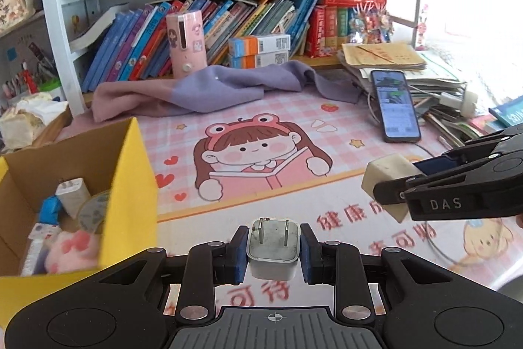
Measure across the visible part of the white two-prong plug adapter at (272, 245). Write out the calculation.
Actual size: about 3.0 cm
Opposite edges: (270, 280), (275, 219)
Size in pixels = sqrt((275 - 270)^2 + (280 - 219)^2) = 61 px
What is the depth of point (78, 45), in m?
0.479
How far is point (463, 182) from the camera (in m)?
0.131
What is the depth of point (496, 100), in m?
0.824
